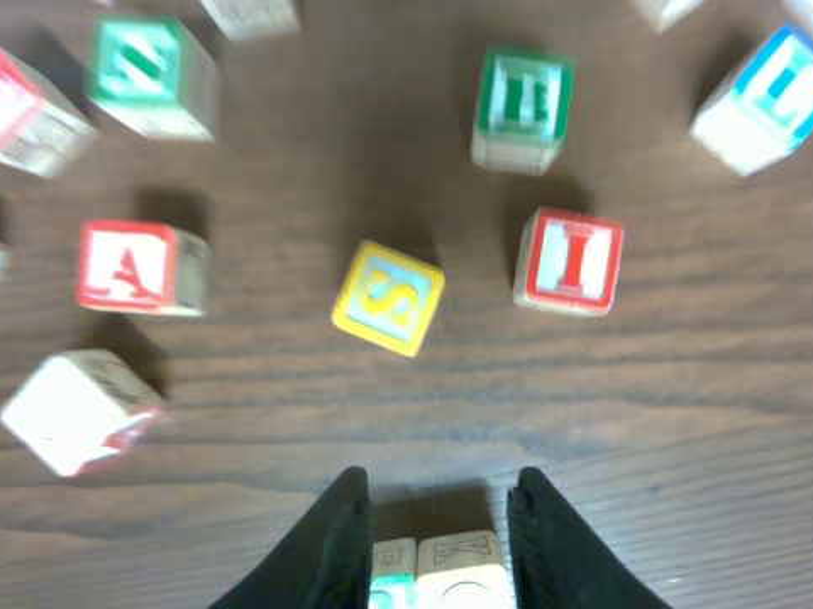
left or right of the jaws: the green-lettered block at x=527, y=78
right
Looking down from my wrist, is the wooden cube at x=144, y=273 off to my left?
yes
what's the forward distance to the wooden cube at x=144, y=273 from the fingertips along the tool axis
roughly 97 mm
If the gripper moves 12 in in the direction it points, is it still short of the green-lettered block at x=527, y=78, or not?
no
